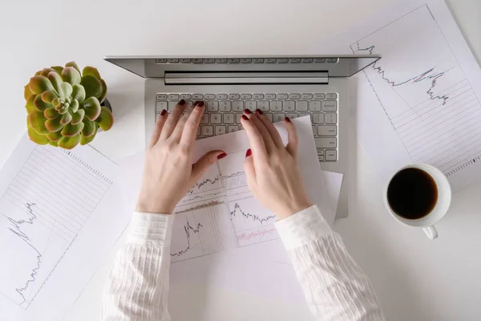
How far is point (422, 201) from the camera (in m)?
0.650
